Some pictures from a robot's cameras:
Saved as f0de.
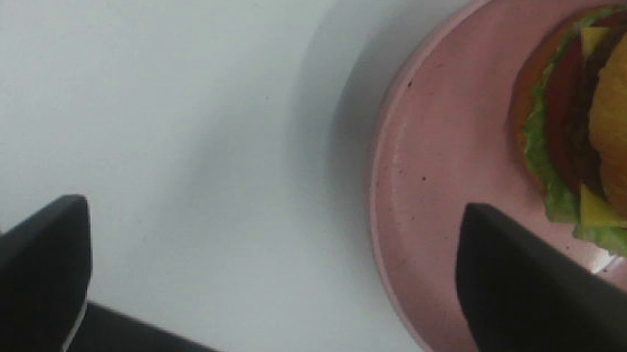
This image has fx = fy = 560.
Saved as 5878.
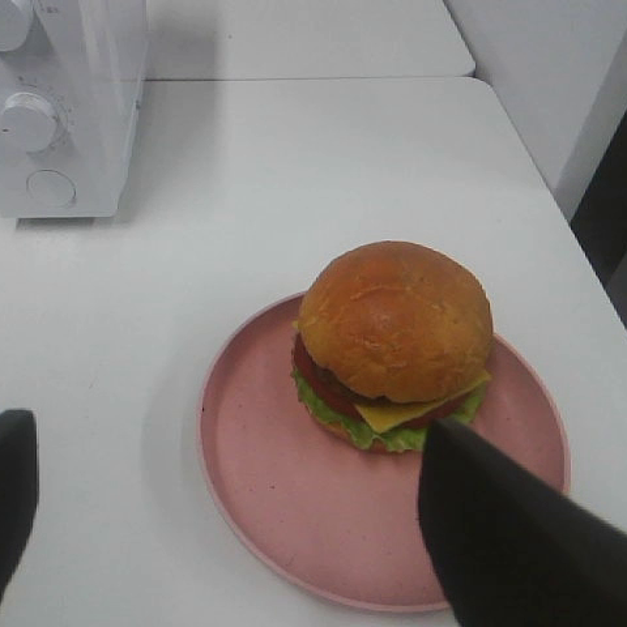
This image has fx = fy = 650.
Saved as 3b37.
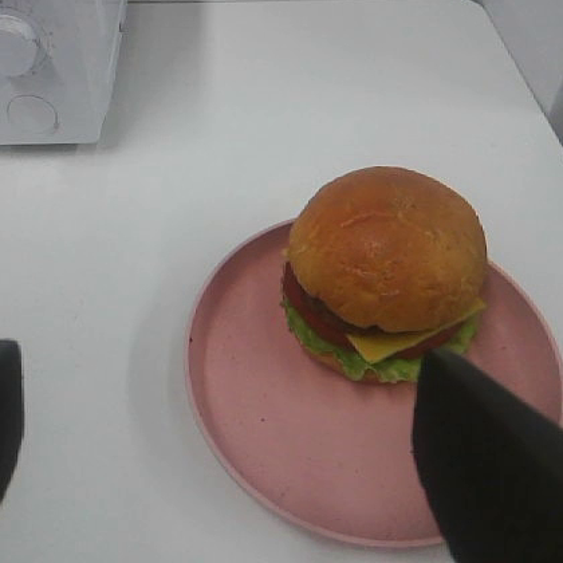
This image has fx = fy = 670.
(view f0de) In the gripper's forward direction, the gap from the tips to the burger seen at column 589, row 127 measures 11.0 centimeters.
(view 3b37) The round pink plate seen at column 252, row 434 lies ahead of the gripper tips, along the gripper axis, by 19.1 centimeters.
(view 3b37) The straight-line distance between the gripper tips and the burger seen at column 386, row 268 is 22.8 centimeters.
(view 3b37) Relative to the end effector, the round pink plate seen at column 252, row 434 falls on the right.
